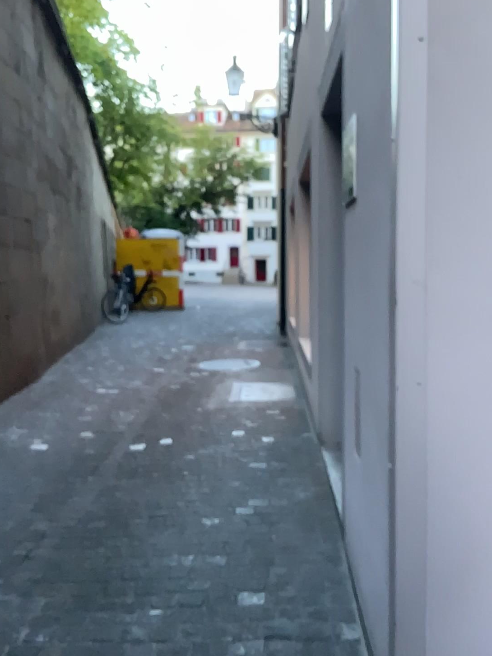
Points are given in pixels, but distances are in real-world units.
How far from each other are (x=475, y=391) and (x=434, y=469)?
0.70 feet

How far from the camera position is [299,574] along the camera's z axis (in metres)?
2.87

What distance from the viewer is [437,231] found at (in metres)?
1.76

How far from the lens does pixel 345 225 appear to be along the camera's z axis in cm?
257

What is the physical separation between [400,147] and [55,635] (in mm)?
1952

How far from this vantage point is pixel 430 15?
1.71 metres

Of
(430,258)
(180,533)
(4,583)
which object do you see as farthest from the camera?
(180,533)

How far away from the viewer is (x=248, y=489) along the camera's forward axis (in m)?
3.81

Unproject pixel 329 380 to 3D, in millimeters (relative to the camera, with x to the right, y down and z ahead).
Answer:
(452, 286, 3982)

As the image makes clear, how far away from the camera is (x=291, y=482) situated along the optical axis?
3901mm

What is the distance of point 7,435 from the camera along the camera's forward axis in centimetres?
486

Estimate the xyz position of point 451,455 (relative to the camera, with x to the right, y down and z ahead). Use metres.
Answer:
(0.50, 0.31, 1.79)

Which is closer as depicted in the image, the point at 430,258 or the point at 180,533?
the point at 430,258

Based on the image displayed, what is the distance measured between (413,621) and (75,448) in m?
3.11

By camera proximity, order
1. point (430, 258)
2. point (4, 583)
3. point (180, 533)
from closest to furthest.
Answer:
point (430, 258)
point (4, 583)
point (180, 533)

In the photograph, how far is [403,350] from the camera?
1.77 m

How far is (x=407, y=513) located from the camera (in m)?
1.82

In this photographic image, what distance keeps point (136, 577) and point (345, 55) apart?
209 centimetres

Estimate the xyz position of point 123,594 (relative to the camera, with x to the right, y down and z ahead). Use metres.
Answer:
(-0.46, 0.99, 2.78)

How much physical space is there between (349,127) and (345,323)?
682 millimetres

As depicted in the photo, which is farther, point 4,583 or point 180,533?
point 180,533

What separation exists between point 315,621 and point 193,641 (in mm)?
414
